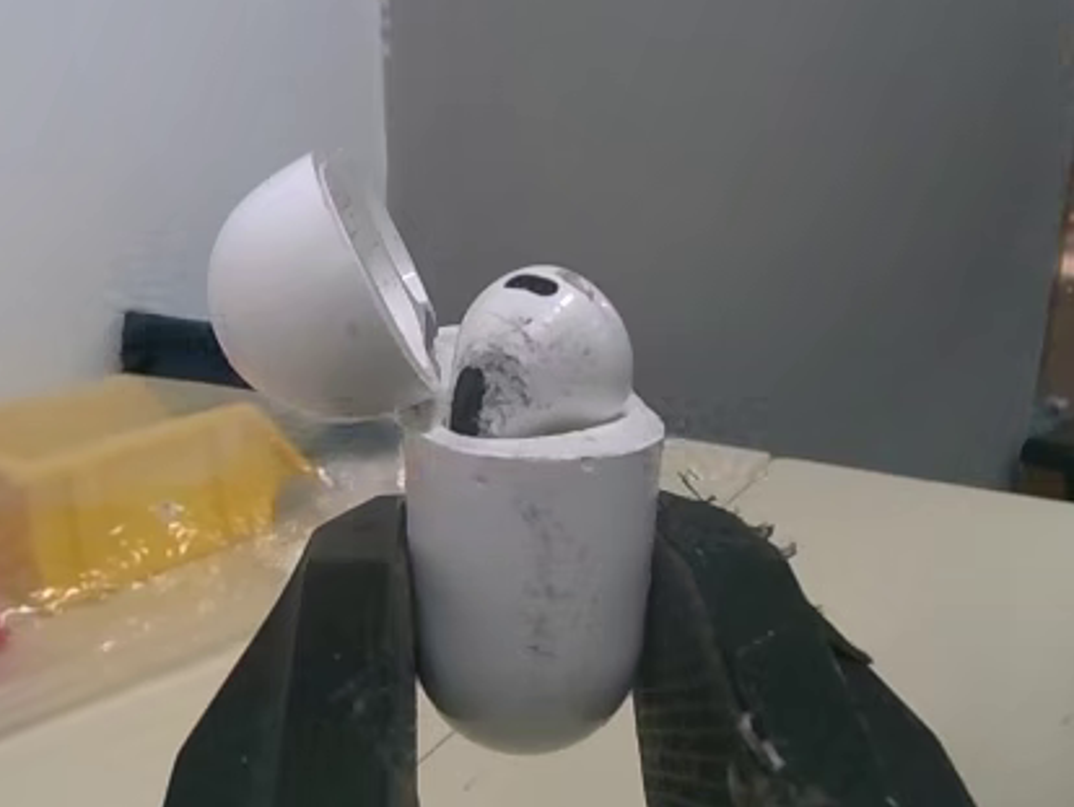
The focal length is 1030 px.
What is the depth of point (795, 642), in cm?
7.0
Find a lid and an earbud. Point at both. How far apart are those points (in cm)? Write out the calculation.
Lid: at (322, 320), depth ≈ 7.5 cm
Earbud: at (543, 359), depth ≈ 7.6 cm
Gap in the image plane ≈ 1.6 cm
Depth gap = 7.6 − 7.5 = 0.1 cm
Total distance = √(gap in the image plane² + depth gap²) = √(1.6² + 0.1²) = 1.6 cm
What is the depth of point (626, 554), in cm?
7.8
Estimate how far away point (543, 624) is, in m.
0.077
